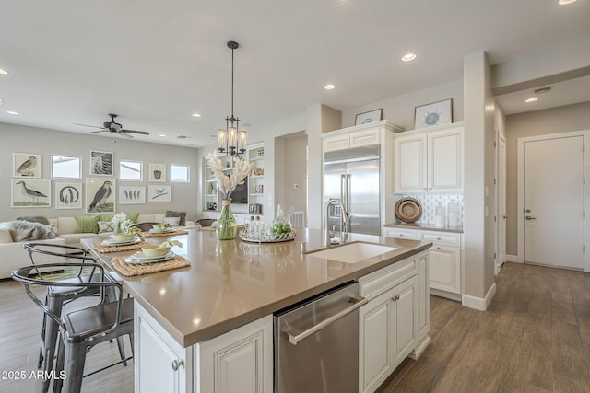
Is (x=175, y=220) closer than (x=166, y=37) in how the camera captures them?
No

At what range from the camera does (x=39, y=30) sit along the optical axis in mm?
2500

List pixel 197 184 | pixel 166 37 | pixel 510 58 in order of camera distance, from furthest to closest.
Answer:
pixel 197 184
pixel 510 58
pixel 166 37

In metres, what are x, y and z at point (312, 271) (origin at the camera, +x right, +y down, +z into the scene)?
(0.09, 0.38, 1.34)

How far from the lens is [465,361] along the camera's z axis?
6.78 feet

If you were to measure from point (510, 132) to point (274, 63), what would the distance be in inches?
188

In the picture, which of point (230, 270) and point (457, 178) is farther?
point (457, 178)

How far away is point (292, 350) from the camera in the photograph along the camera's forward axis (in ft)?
3.44

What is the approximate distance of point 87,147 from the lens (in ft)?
21.7

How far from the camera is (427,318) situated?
218cm

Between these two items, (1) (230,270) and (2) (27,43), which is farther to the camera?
(2) (27,43)

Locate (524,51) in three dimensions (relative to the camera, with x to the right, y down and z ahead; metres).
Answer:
(2.52, -1.60, 2.92)

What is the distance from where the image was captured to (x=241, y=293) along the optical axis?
103 cm

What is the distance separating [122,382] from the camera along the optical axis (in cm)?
184

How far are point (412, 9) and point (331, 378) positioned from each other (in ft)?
9.08

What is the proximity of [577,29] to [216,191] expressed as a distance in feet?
24.9

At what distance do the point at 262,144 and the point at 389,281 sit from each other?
5079 mm

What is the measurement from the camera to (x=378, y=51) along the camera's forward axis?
2912 millimetres

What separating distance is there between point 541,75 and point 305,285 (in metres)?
3.65

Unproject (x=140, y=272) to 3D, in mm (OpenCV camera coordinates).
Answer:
(-738, 366, 1270)

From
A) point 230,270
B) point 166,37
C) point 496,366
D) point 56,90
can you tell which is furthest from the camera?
point 56,90

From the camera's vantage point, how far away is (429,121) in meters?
3.89

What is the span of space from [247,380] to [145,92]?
437cm
